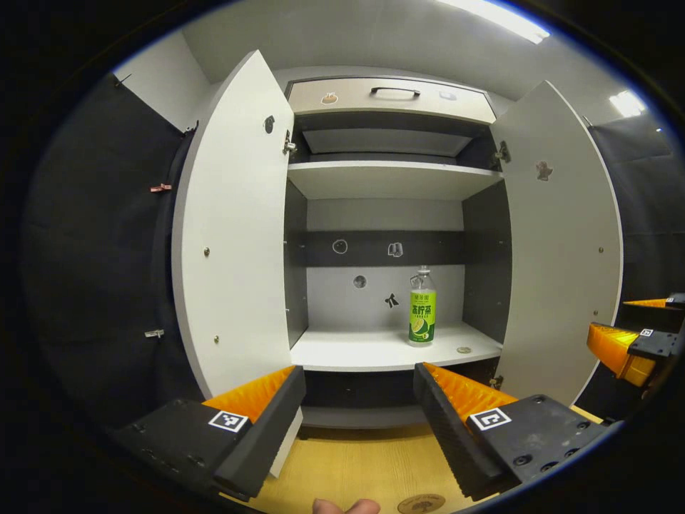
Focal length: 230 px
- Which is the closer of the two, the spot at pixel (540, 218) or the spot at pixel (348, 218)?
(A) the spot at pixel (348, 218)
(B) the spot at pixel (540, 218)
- B
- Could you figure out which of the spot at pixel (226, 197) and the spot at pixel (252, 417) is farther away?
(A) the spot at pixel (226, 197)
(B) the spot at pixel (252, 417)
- A
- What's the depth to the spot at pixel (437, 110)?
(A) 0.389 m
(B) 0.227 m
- A
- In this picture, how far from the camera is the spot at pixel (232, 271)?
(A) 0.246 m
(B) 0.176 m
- A
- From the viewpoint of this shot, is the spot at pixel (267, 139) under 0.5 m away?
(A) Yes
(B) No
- A
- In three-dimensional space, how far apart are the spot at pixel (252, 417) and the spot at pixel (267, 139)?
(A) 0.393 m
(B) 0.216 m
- A
